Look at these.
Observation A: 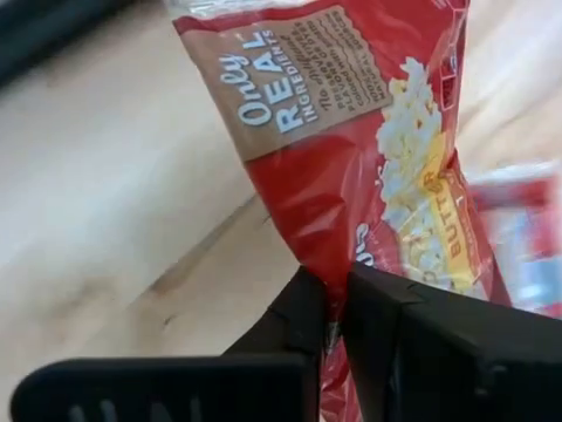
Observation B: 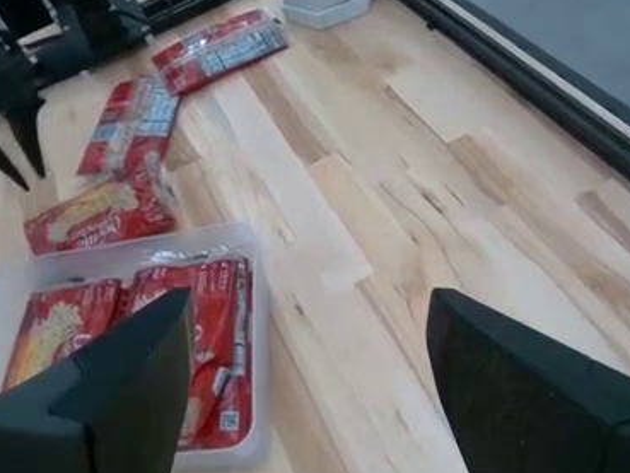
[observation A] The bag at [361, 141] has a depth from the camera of 0.097 m.
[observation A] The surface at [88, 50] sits 0.180 m from the camera.
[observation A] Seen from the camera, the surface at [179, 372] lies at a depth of 0.035 m.
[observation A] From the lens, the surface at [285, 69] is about 0.093 m away.
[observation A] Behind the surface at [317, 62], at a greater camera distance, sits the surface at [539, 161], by 0.166 m.
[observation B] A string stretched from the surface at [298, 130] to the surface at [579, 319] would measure 0.333 m.
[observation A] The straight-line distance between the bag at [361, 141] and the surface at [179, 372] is 0.076 m.
